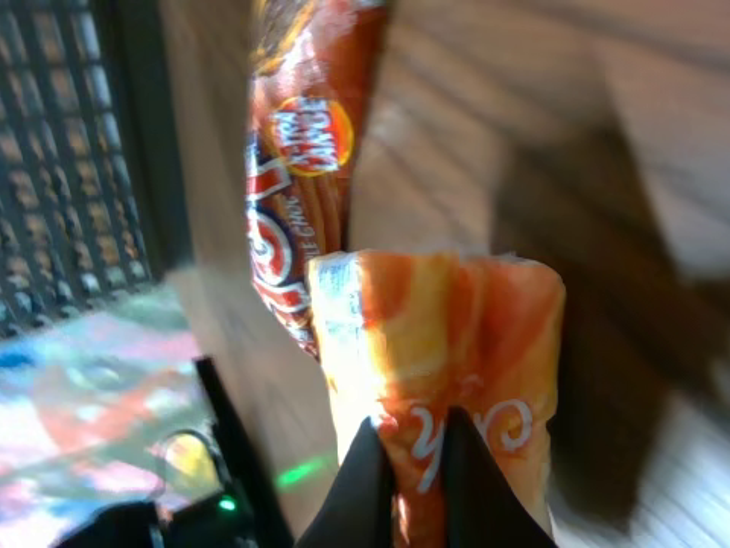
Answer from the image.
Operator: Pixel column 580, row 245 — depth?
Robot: ~9.2 cm
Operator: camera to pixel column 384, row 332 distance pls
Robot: ~8.2 cm
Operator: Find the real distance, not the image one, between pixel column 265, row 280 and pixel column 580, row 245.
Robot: ~12.3 cm
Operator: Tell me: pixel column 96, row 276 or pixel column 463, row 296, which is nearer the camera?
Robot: Pixel column 463, row 296
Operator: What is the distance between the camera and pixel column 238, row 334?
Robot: ~42.6 cm
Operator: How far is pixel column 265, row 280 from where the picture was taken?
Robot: ~18.6 cm
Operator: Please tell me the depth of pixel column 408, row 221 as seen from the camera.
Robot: ~14.4 cm
